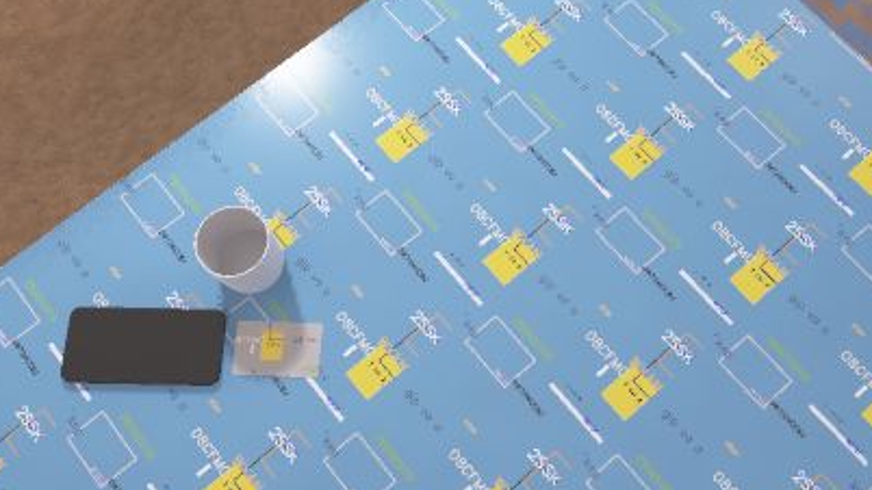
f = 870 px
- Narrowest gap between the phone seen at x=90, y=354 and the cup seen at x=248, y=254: 0.024 m
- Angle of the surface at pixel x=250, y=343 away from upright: 90°
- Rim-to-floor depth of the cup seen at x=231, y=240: 0.066 m
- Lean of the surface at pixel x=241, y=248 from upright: 89°
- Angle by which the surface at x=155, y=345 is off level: 0°
